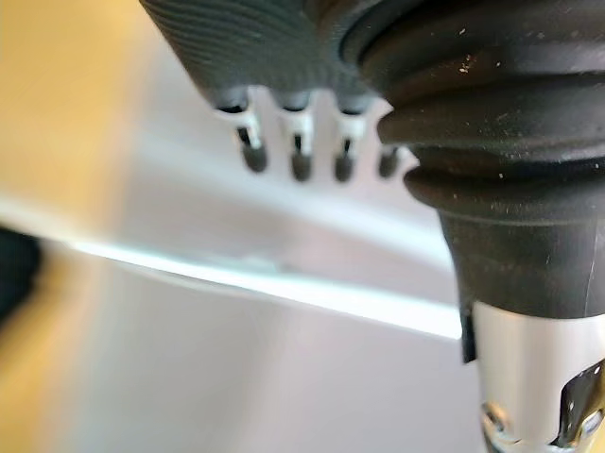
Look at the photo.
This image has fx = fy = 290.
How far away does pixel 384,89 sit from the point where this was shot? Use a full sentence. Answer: The estimated depth of pixel 384,89 from the camera is 6.1 cm.
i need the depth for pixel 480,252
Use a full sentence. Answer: The depth of pixel 480,252 is 8.3 cm.
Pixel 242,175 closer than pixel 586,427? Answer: Nope.
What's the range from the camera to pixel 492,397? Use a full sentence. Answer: By my estimate, pixel 492,397 is 8.8 cm from the camera.
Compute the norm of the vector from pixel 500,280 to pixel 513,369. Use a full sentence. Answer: The estimated distance from pixel 513,369 to pixel 500,280 is 2.6 cm.
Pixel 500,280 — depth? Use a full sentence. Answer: The depth of pixel 500,280 is 8.1 cm.
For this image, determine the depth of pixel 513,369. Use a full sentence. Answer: The distance from the camera to pixel 513,369 is 8.3 cm.
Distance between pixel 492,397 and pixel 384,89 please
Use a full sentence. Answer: The distance separating pixel 492,397 and pixel 384,89 is roughly 9.5 cm.
